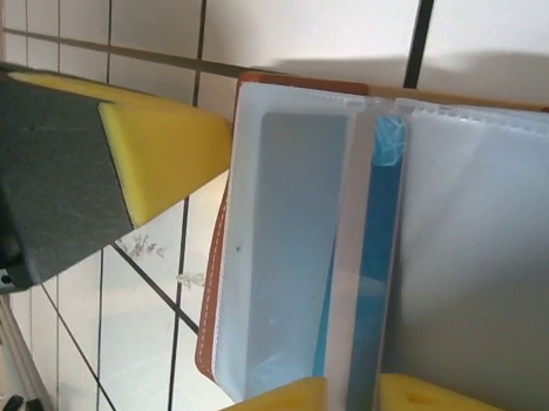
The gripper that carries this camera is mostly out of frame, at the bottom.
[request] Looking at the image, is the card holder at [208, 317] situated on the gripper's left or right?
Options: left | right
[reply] left
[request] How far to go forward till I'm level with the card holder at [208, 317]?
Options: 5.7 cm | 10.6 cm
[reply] 5.7 cm
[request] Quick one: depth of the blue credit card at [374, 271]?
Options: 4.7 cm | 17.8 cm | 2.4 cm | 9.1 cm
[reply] 9.1 cm
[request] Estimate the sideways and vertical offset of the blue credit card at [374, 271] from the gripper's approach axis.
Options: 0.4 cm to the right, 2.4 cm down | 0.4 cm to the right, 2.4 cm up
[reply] 0.4 cm to the right, 2.4 cm up
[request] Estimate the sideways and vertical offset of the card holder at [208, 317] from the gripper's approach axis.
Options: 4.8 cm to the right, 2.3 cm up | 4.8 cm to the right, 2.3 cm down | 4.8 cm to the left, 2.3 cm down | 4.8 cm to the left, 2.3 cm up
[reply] 4.8 cm to the left, 2.3 cm down
